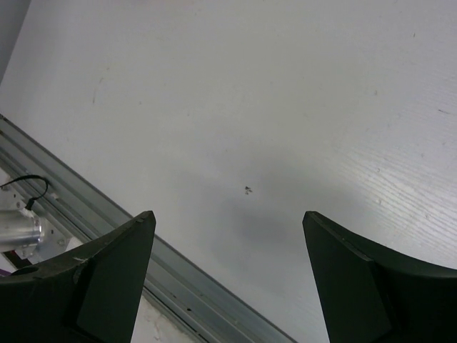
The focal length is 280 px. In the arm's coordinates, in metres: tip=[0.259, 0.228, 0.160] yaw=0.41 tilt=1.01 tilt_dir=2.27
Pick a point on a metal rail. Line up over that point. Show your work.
Metal rail: pixel (107, 214)
Where the gripper would land: (295, 210)
Error right in the image ~ -0.290 m
Error up in the image ~ -0.008 m
Image right, in the arm's axes = (cos(yaw), sin(yaw)) = (cos(0.41), sin(0.41)) = (0.917, 0.399)
Image up, in the arm's axes = (-sin(yaw), cos(yaw)) = (-0.399, 0.917)
Move = error right * image right + error up * image up = -0.290 * (0.917, 0.399) + (-0.008) * (-0.399, 0.917) = (-0.263, -0.123) m
New position = tip + move = (0.259, 0.228) + (-0.263, -0.123) = (-0.004, 0.105) m
Length of the move = sqrt((-0.263)**2 + (-0.123)**2) = 0.290 m
Already lined up (within 0.02 m)? 0.290 >= 0.02, so no
